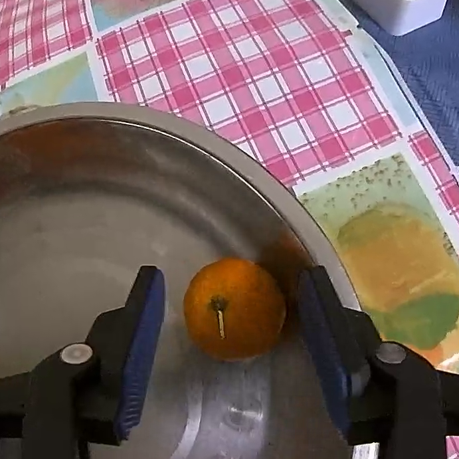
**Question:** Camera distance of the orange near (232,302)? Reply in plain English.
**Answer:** Close to 13.0 centimetres.

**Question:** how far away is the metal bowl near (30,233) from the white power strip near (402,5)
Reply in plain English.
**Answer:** Roughly 22.5 centimetres in a straight line.

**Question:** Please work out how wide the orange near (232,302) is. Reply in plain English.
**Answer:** 3.5 centimetres

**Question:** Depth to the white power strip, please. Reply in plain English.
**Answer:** Roughly 19.3 centimetres.

